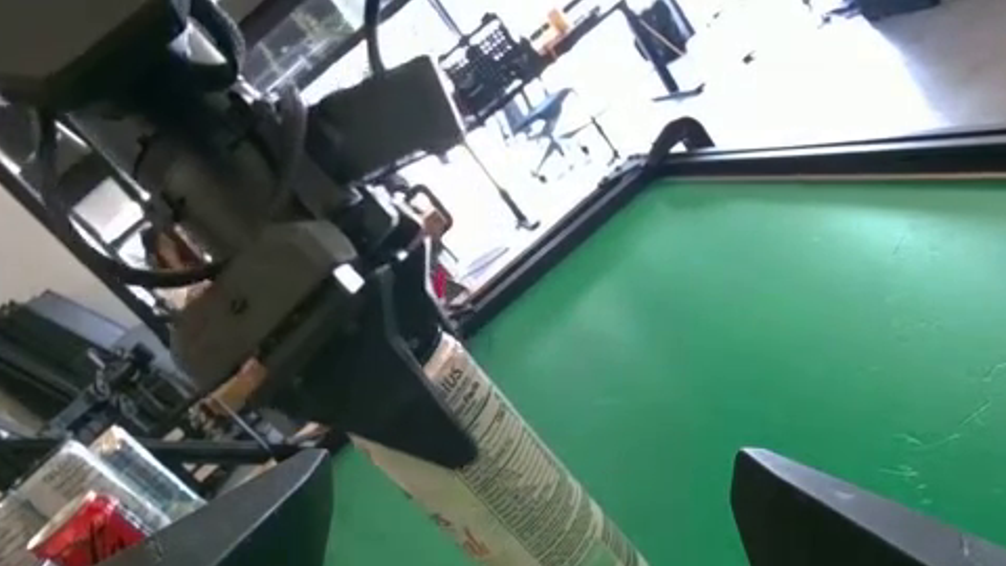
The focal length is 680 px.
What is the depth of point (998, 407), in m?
0.276
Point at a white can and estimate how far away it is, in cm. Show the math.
Position in the image: (510, 506)
Edges: (467, 555), (559, 463)
Apparent size = sqrt((559 - 467)**2 + (555 - 463)**2) = 130 px
True size ~ 5.4 cm
Depth = focal length * true size / apparent size = 680 * 5.4 / 130 = 28.2 cm
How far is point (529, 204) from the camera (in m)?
3.702
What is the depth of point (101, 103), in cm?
20.0
